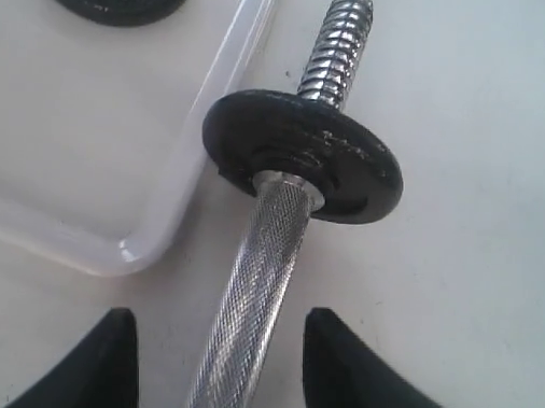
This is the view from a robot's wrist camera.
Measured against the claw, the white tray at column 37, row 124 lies left.
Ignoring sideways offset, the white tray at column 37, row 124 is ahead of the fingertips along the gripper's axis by 179 mm.
